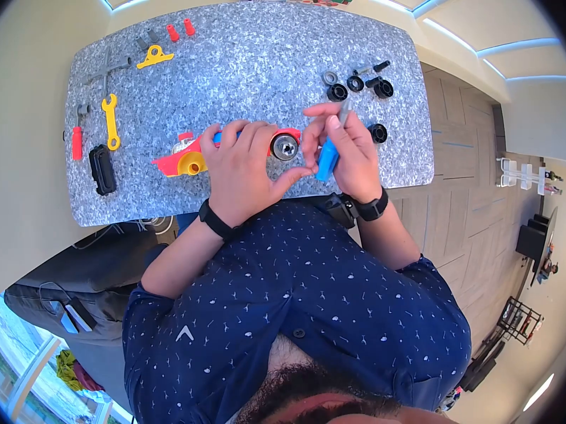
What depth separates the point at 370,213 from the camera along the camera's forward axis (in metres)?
0.31

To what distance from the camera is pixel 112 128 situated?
33.6cm

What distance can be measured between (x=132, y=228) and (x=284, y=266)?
1.16 m

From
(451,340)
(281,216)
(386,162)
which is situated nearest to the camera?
(451,340)

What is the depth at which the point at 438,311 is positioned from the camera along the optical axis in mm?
198

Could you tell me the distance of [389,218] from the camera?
1.078ft

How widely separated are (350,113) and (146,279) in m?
0.41

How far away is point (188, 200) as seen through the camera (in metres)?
0.41

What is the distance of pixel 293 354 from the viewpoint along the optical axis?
0.17 meters

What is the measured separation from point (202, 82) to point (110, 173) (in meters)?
0.28

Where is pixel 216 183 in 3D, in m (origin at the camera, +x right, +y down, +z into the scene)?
(-0.093, -0.040, 0.294)

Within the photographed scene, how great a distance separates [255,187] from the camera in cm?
29.1

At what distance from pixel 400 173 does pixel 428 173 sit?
0.12 m

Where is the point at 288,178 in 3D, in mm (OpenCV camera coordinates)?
(8, -49, 312)

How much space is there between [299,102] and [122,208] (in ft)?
1.48

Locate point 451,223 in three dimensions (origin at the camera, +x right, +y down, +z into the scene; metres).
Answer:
(1.446, 0.102, 1.439)

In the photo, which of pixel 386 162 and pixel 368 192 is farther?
pixel 386 162

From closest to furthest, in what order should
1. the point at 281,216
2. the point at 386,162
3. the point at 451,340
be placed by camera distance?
1. the point at 451,340
2. the point at 281,216
3. the point at 386,162

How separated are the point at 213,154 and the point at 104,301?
2.051ft

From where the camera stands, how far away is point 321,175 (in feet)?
1.05

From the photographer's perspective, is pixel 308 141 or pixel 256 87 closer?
pixel 308 141

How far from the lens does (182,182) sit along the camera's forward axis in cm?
40.5
